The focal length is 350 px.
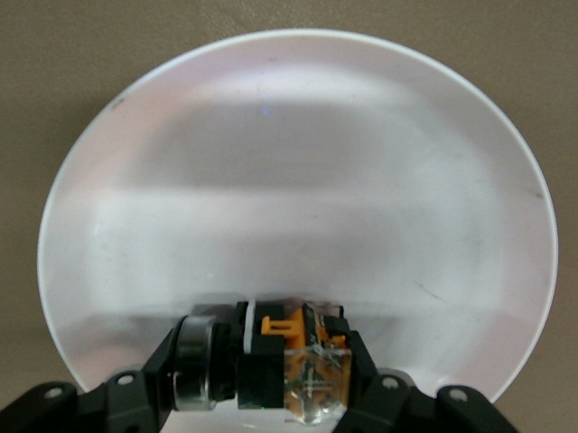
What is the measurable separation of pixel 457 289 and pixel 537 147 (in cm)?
6.3

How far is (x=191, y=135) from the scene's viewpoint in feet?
0.40

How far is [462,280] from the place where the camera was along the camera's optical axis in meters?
0.14

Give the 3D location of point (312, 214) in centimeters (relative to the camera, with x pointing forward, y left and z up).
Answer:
(13.4, -0.8, 0.1)

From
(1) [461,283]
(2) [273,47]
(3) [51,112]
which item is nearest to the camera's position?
(2) [273,47]

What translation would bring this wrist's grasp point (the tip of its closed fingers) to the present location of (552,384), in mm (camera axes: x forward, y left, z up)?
(2, -136, -20)

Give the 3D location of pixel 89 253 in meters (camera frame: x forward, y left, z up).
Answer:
(0.130, 0.076, -0.014)

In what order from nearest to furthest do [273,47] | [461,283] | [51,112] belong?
1. [273,47]
2. [51,112]
3. [461,283]

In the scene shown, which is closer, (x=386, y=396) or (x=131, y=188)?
(x=386, y=396)

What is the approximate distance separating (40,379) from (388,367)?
160mm

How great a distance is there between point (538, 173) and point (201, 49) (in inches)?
4.27

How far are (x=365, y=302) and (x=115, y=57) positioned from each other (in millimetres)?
131

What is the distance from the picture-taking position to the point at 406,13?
0.11 meters

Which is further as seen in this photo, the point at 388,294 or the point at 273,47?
the point at 388,294

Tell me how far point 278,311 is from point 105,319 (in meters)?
0.07

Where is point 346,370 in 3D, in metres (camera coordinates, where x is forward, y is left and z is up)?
(0.123, -0.019, -0.054)

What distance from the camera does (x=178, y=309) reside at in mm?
146

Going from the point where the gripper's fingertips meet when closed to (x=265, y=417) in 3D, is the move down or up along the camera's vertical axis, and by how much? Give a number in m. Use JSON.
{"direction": "down", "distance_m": 0.034}

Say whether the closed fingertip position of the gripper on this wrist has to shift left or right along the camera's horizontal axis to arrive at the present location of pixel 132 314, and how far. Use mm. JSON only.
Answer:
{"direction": "left", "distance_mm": 55}

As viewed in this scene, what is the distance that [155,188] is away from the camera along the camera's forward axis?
0.13 meters

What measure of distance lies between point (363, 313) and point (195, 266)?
0.239 feet

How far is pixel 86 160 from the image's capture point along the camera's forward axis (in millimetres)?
108

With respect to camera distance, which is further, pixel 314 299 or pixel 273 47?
pixel 314 299

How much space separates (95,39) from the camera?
113 mm

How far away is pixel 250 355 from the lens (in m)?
0.12

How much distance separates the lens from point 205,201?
0.429ft

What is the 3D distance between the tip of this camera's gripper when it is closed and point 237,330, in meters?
0.04
